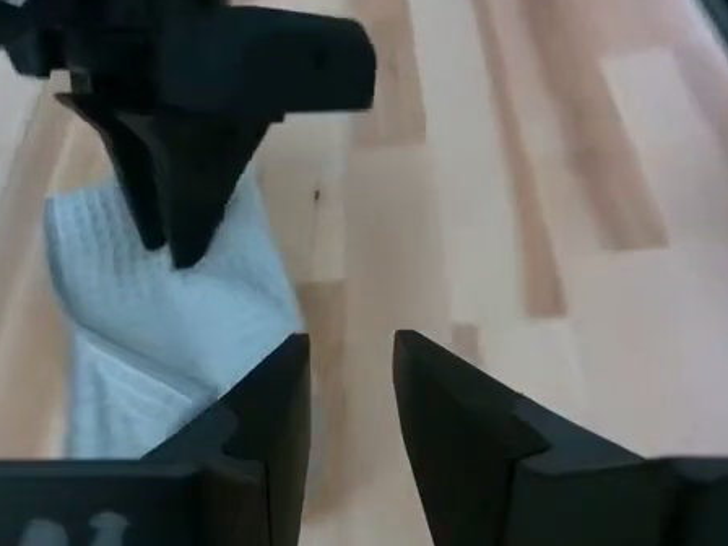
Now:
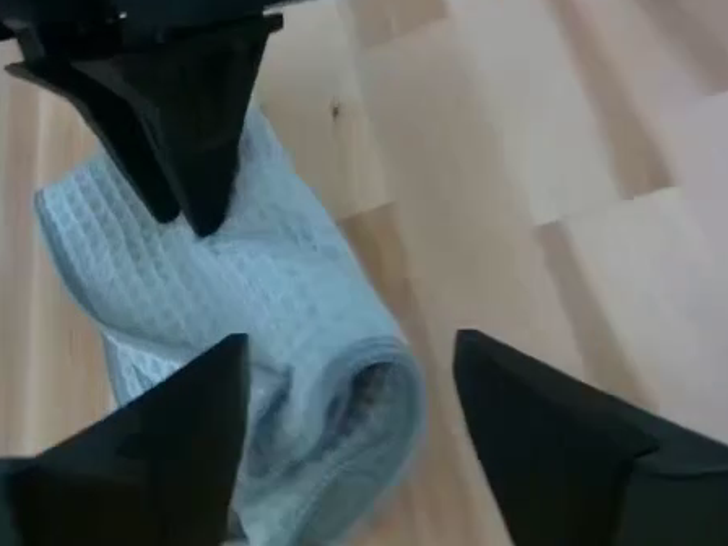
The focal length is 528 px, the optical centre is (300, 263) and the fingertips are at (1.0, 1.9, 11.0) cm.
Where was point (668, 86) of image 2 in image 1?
[578, 237]
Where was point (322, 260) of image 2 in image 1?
[272, 307]
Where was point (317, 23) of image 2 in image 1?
[318, 119]
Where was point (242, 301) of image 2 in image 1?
[199, 327]
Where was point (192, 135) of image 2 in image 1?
[191, 185]
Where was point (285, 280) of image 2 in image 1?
[238, 317]
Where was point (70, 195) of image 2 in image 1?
[77, 207]
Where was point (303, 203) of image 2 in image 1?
[267, 262]
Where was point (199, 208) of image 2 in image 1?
[181, 245]
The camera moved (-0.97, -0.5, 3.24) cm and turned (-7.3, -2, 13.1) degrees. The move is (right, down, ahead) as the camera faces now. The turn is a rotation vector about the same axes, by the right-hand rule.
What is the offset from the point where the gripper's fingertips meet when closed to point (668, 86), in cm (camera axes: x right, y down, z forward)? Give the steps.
Same point in image 1: (578, 237)
Lens distortion: small
With the camera's turn undone = (578, 237) rotated by (7.3, 2, -13.1) degrees = (587, 101)
Parallax in x = 587 - 668 = -81 px
Pixels from centre = 587 - 300 = 287 px
Depth = (focal length * move right - pixels from centre * move ahead) / parallax = (528 * (-0.97) - 287 * 3.24) / (-81) = (-512.16 - 929.88) / (-81) = -1442.04 / (-81) = 17.8 cm
Right of the camera ≈ 12.6 cm
Down from the camera ≈ -6.0 cm
Offset = (right, down, depth) - fingertips = (12.6, -6.0, 17.8) - (1.0, 1.9, 11.0) = (11.6, -7.9, 6.8) cm
Would closing now pinch that exact spot? no
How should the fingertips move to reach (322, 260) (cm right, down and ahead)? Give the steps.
Same point in image 1: (272, 307)
Lens distortion: small
With the camera's turn undone = (272, 307) rotated by (7.3, 2, -13.1) degrees = (293, 243)
Parallax in x = 293 - 322 = -29 px
Pixels from centre = 293 - 300 = -7 px
Depth = (focal length * move right - pixels from centre * move ahead) / parallax = (528 * (-0.97) - (-7) * 3.24) / (-29) = (-512.16 - (-22.68)) / (-29) = -489.48 / (-29) = 16.9 cm
Right of the camera = (x - centre x) * depth / focal length = (322 - 300) * 16.9 / 528 = 0.7 cm
Down from the camera = (y - centre y) * depth / focal length = (260 - 263) * 16.9 / 528 = -0.1 cm
Offset = (right, down, depth) - fingertips = (0.7, -0.1, 16.9) - (1.0, 1.9, 11.0) = (-0.3, -2.0, 5.9) cm
Would closing now pinch that exact spot? no
